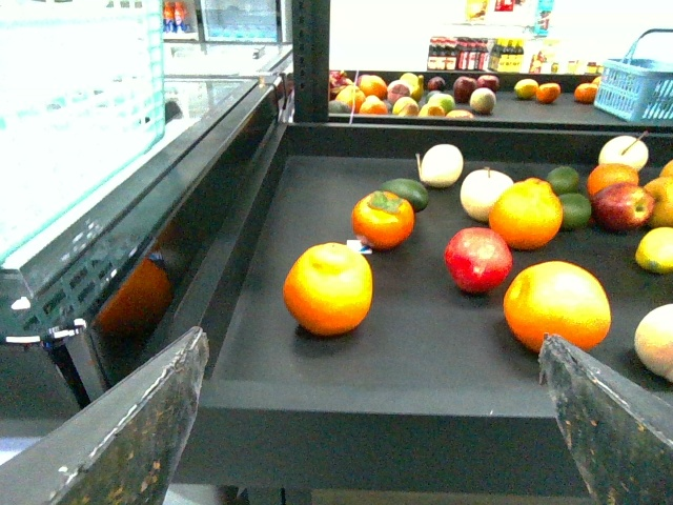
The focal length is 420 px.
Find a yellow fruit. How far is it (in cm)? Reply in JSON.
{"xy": [655, 250], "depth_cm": 55.6}
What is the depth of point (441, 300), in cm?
51.1
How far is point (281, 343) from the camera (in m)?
0.434
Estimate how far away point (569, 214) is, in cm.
64.7
